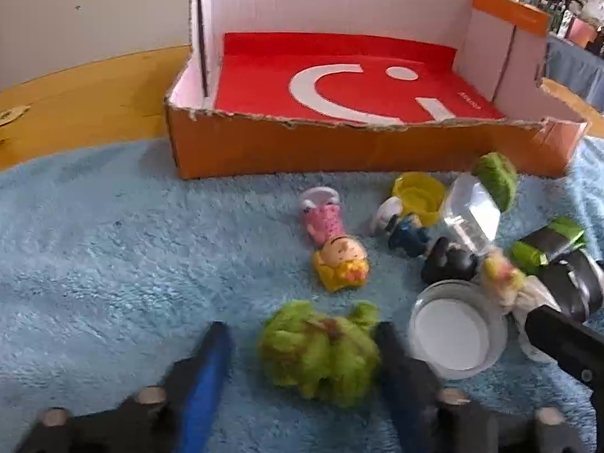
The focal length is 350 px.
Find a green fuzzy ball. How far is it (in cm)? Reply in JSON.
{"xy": [326, 356], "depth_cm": 10.2}
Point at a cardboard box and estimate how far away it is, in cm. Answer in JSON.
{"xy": [498, 36], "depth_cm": 25.1}
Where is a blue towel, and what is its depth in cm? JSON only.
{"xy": [61, 277], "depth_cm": 13.4}
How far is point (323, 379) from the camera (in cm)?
10.6
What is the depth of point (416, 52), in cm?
32.4
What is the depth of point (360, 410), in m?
0.108
